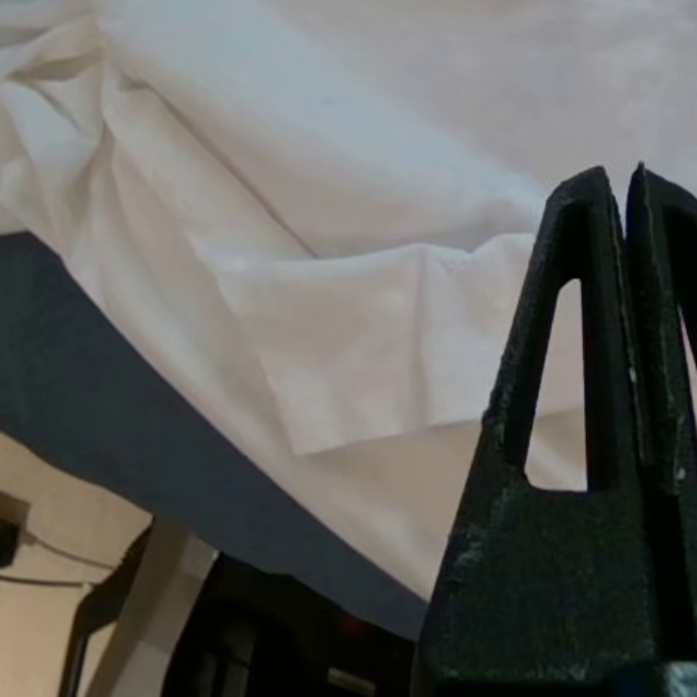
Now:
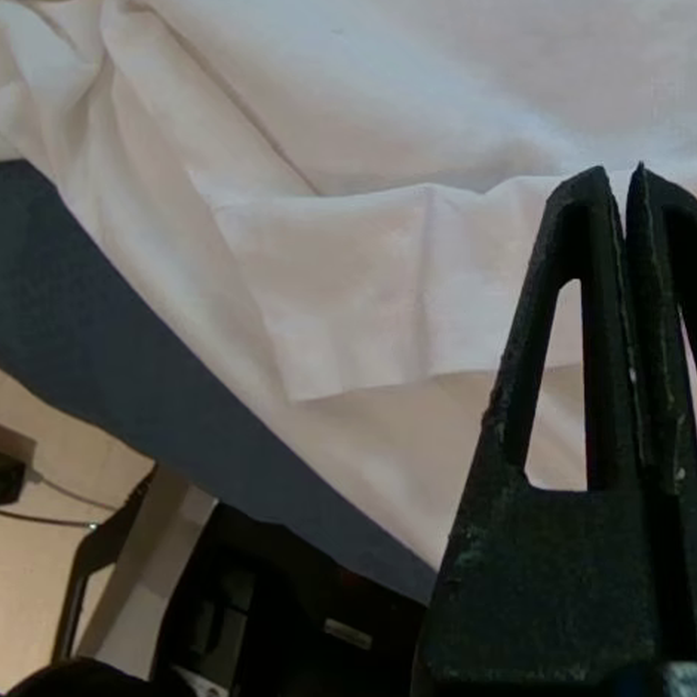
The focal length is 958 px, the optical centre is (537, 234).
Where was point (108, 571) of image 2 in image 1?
[109, 630]
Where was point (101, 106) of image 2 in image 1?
[102, 179]
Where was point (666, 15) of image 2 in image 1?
[635, 79]
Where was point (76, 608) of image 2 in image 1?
[76, 670]
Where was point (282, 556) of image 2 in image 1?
[283, 607]
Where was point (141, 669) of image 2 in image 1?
out of view
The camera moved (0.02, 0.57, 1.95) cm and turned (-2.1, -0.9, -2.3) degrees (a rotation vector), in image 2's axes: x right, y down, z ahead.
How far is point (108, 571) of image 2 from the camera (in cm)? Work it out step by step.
Same point in image 1: (109, 630)
Lens distortion: small
Corrected for the turn = (109, 630) rotated by (2.1, 0.9, 2.3) degrees = (118, 570)
Disparity in x = 118 − 108 = 10 px
Pixels from centre = 118 − 537 = -419 px
Depth = (focal length × move right − pixels from centre × move ahead) ÷ disparity = (958 × 0.02 − (-419) × 1.95) ÷ 10 = (19.16 − (-817.05)) ÷ 10 = 836.21 ÷ 10 = 83.6 cm
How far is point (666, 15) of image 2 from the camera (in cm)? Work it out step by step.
Same point in image 1: (635, 79)
Lens distortion: small
Corrected for the turn = (635, 79) rotated by (2.1, 0.9, 2.3) degrees = (658, 47)
Disparity in y = 47 − 15 = 32 px
Pixels from centre = 47 − 234 = -187 px
Depth = (focal length × move down − pixels from centre × move ahead) ÷ disparity = (958 × 0.57 − (-187) × 1.95) ÷ 32 = (546.06 − (-364.65)) ÷ 32 = 910.71 ÷ 32 = 28.5 cm
